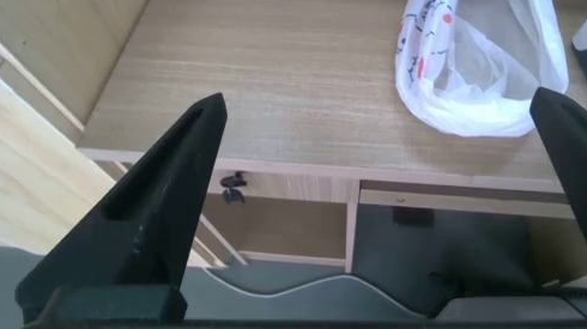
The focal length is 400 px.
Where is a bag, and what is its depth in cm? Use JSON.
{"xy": [478, 30], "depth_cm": 52.3}
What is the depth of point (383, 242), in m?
1.090
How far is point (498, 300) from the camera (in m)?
1.010
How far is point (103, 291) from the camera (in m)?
0.065
